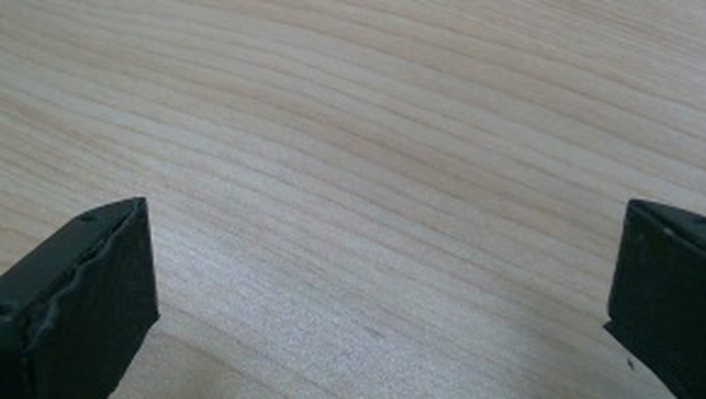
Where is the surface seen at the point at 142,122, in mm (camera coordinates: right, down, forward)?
(-57, -21, 142)

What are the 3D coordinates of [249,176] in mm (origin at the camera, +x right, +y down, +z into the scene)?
(-26, -6, 133)

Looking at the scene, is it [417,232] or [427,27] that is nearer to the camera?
[417,232]

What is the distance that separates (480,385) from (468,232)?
34 mm

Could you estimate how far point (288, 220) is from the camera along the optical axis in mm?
127

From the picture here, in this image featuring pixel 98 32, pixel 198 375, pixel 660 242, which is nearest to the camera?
pixel 660 242

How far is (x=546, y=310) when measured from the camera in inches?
4.61

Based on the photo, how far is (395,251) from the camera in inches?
4.86

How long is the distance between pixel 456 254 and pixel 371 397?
37 millimetres

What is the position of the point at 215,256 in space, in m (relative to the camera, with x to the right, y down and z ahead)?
(-0.032, 0.013, 0.123)

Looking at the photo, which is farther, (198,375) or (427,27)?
(427,27)

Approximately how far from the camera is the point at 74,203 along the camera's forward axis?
13.0 centimetres

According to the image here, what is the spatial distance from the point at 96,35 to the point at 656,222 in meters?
0.156

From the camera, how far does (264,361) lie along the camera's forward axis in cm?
11.2

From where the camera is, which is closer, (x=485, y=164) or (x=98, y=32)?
(x=485, y=164)

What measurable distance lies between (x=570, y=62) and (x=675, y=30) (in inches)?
1.40

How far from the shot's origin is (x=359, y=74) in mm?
150

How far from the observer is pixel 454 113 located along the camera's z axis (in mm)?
143

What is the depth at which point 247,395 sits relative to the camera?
4.26 inches

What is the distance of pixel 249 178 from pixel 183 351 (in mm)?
44

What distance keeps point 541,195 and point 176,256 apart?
0.089 metres

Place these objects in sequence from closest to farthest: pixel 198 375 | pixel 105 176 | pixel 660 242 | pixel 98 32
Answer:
pixel 660 242 → pixel 198 375 → pixel 105 176 → pixel 98 32

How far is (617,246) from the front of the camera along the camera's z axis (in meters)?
0.124
